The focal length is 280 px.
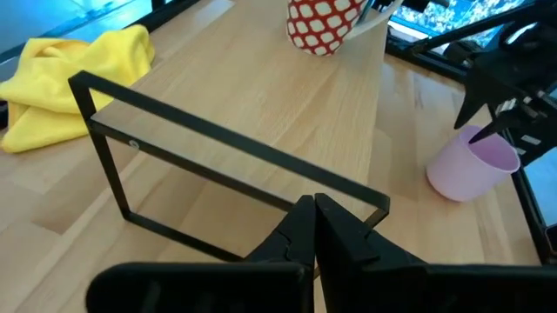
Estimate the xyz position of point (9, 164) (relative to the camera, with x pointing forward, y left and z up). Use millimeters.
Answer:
(294, 286, -5)

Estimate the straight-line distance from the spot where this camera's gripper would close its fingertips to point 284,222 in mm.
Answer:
31

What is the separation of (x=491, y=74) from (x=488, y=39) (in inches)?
16.68

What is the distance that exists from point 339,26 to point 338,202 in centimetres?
19.0

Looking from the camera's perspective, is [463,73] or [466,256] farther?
[463,73]

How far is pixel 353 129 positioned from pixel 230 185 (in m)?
0.123

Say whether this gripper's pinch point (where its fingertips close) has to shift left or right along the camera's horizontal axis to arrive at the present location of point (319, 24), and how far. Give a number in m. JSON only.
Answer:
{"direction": "right", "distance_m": 0.029}

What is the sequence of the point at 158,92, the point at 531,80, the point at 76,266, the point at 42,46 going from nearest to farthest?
the point at 158,92 < the point at 76,266 < the point at 531,80 < the point at 42,46

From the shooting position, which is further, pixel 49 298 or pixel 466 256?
pixel 466 256

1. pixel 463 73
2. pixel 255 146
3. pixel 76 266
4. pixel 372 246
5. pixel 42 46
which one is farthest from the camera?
pixel 463 73

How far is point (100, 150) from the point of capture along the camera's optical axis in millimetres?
212

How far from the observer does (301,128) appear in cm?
23.2

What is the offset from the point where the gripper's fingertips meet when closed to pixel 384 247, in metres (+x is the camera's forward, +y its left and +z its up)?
(-0.044, -0.014, -0.001)

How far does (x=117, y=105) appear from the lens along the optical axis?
7.63 inches

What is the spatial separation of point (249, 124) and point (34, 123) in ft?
0.913

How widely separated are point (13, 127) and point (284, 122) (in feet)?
1.016

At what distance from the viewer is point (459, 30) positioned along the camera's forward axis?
632 mm

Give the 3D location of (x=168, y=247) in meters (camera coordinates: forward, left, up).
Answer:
(0.286, 0.115, -0.089)

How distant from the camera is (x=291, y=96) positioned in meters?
0.255

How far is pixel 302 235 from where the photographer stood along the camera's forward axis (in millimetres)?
72

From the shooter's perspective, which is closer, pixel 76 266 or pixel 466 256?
pixel 76 266

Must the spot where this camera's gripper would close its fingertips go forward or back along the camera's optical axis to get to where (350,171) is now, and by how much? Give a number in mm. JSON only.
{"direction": "forward", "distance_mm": 106}

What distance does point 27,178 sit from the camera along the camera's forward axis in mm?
290

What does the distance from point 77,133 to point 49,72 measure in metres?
0.083

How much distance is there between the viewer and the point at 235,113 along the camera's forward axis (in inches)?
8.76

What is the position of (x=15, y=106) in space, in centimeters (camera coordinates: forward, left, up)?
(32.2, 30.7, 6.2)

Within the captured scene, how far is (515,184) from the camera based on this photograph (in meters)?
0.516
